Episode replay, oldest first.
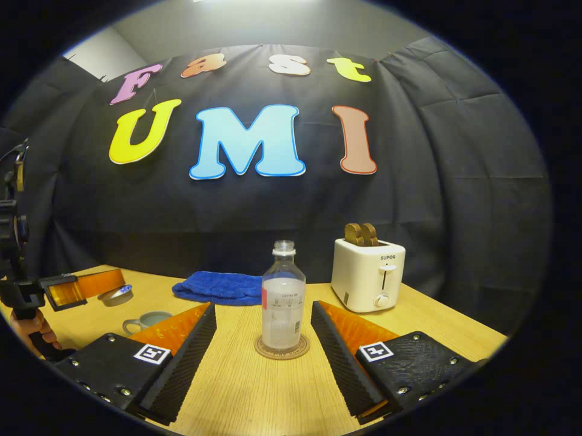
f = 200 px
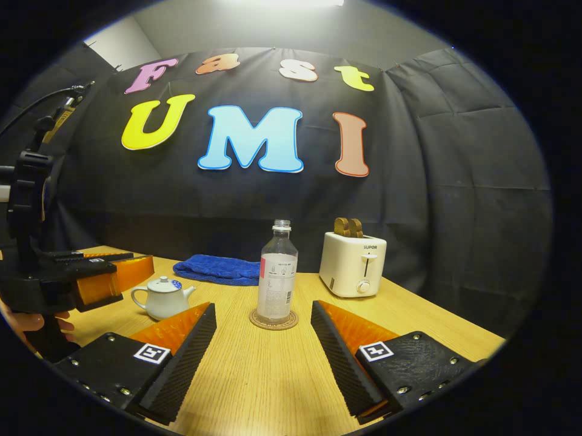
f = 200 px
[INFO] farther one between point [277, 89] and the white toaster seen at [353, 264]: Point [277, 89]
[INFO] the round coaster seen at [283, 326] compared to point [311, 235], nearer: The round coaster seen at [283, 326]
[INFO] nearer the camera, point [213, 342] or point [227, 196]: Point [213, 342]
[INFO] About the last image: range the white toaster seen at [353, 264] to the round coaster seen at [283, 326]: 0.213 meters
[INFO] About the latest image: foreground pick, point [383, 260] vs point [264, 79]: Point [383, 260]
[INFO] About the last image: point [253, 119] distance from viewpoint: 0.608 meters
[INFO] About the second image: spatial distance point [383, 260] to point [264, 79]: 0.892 meters
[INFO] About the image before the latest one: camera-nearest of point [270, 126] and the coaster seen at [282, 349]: The coaster seen at [282, 349]
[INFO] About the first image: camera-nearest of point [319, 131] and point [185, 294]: Point [185, 294]
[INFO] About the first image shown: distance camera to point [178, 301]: 0.370 meters
